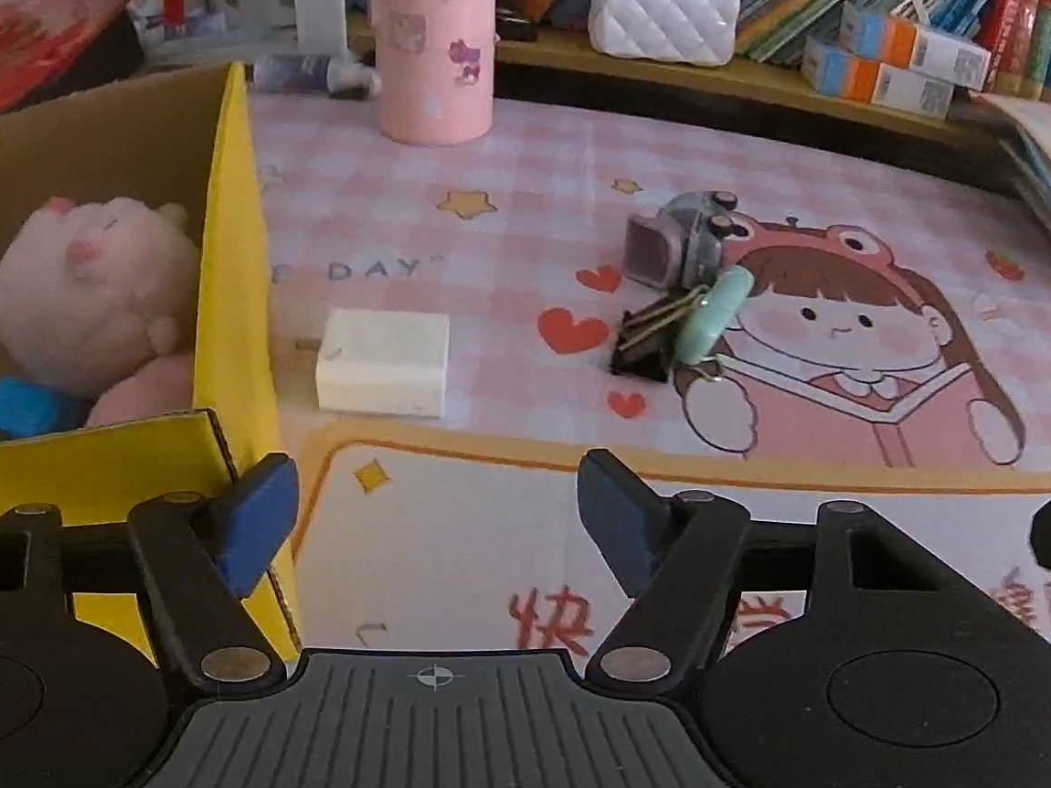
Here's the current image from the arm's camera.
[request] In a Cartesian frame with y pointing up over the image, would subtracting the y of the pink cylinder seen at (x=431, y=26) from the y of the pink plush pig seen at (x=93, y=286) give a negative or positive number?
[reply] Negative.
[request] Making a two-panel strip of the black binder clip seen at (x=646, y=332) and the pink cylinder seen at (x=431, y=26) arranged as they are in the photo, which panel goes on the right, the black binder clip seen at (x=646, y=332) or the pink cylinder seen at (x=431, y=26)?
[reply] The black binder clip.
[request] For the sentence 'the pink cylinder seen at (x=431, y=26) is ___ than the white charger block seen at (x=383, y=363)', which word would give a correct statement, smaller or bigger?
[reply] Bigger.
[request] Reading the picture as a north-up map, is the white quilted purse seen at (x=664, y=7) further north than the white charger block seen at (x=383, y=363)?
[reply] Yes.
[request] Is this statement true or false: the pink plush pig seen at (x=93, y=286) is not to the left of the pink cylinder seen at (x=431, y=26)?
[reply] False.
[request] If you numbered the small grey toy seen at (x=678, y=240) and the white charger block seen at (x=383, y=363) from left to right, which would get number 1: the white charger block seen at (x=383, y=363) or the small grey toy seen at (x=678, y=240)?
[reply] The white charger block.
